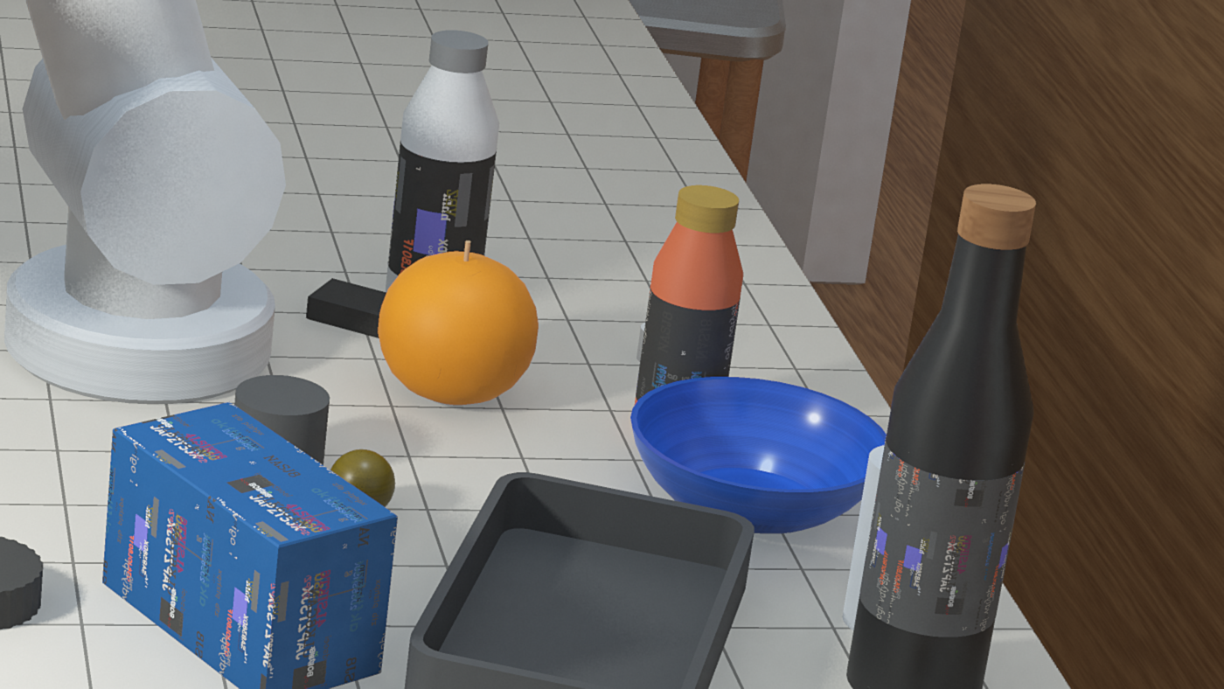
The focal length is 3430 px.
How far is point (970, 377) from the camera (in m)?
1.429
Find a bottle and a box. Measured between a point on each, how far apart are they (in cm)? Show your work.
Bottle: pixel (951, 469), depth ≈ 143.8 cm
Box: pixel (248, 550), depth ≈ 141.2 cm
Difference in the image plane ≈ 29.4 cm
Depth difference = 143.8 − 141.2 = 2.6 cm
Distance = √(difference in the image plane² + depth difference²) = √(29.4² + 2.6²) = 29.5 cm
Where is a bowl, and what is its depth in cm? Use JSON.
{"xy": [756, 449], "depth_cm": 168.9}
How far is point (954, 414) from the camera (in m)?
1.431
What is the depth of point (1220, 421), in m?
2.040
